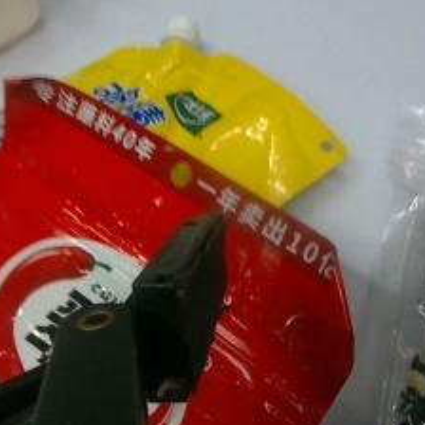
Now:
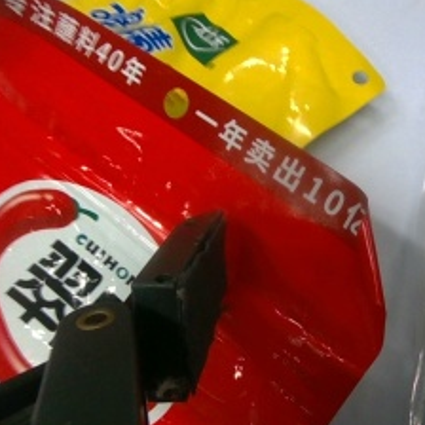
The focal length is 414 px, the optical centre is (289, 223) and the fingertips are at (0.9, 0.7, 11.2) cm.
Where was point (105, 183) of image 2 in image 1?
[118, 239]
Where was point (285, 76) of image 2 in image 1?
[264, 145]
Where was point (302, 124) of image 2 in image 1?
[280, 186]
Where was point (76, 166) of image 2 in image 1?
[92, 225]
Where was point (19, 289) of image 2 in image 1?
[37, 334]
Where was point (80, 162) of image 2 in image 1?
[96, 222]
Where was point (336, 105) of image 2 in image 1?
[308, 169]
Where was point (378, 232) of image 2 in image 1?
[346, 275]
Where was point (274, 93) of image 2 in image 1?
[255, 160]
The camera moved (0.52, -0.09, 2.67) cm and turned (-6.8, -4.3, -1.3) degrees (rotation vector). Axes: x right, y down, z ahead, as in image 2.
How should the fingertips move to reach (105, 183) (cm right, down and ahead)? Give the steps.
In image 1: (118, 239)
Lens distortion: small
With the camera's turn undone = (118, 239) rotated by (6.8, 4.3, 1.3) degrees = (153, 187)
Parallax in x = 153 - 105 = 48 px
Pixels from centre = 153 - 289 = -136 px
Depth = (focal length * move right - pixels from centre * move ahead) / parallax = (414 * 0.52 - (-136) * 2.67) / 48 = (215.28 - (-363.12)) / 48 = 578.4 / 48 = 12.0 cm
Right of the camera = (x - centre x) * depth / focal length = (105 - 289) * 12.0 / 414 = -5.3 cm
Down from the camera = (y - centre y) * depth / focal length = (183 - 223) * 12.0 / 414 = -1.2 cm
From the fingertips = (right, down, depth) - fingertips = (-5.3, -1.2, 12.0) - (0.9, 0.7, 11.2) = (-6.2, -1.9, 0.8) cm
Is that point where the fingertips would close? no
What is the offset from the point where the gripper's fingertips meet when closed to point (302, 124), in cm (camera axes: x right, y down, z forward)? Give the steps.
In image 1: (280, 186)
Lens distortion: small
With the camera's turn undone = (280, 186) rotated by (6.8, 4.3, 1.3) degrees = (313, 136)
Parallax in y = 136 - 124 = 12 px
Pixels from centre = 136 - 223 = -87 px
Depth = (focal length * move down - pixels from centre * move ahead) / parallax = (414 * (-0.09) - (-87) * 2.67) / 12 = (-37.26 - (-232.29)) / 12 = 195.03 / 12 = 16.3 cm
Right of the camera = (x - centre x) * depth / focal length = (302 - 289) * 16.3 / 414 = 0.5 cm
Down from the camera = (y - centre y) * depth / focal length = (124 - 223) * 16.3 / 414 = -3.9 cm
From the fingertips = (right, down, depth) - fingertips = (0.5, -3.9, 16.3) - (0.9, 0.7, 11.2) = (-0.4, -4.6, 5.1) cm
Is that point where the fingertips would close? no
